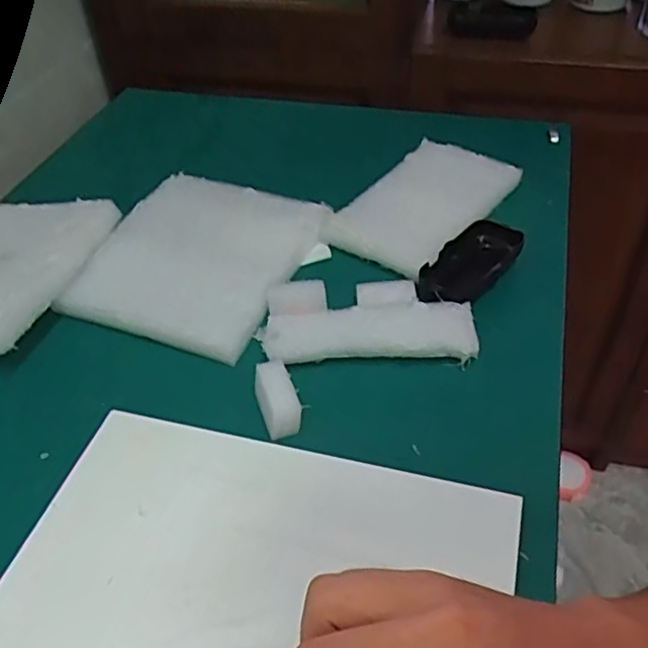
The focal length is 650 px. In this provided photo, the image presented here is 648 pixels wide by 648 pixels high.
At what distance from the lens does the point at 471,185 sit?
2.232 feet

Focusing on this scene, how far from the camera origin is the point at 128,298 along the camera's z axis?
565 millimetres

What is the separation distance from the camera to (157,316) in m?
0.553

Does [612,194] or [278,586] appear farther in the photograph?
[612,194]

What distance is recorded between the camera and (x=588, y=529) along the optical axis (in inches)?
49.37

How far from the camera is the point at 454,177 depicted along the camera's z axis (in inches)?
27.26

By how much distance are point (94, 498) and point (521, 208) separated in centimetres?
49.8

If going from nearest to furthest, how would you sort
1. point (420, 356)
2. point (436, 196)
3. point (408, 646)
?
point (408, 646), point (420, 356), point (436, 196)

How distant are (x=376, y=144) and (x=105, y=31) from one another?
45.3cm

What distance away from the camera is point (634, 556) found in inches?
47.37

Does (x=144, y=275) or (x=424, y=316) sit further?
(x=144, y=275)

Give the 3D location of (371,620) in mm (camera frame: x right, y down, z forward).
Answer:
(17, 103, 224)

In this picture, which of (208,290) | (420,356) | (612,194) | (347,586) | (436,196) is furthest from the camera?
(612,194)

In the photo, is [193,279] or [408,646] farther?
[193,279]

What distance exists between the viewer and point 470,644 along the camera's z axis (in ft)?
0.671

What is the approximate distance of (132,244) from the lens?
0.616 m

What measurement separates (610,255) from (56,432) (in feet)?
2.761

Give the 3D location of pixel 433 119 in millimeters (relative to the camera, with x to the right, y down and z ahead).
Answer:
(139, -259, 824)

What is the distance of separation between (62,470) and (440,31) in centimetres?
79.7

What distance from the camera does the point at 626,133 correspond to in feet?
2.852

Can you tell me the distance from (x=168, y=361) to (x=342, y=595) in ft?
1.118

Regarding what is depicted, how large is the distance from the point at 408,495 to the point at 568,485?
1036 mm

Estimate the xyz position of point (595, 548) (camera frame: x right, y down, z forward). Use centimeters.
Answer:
(51.6, 42.6, 122.0)
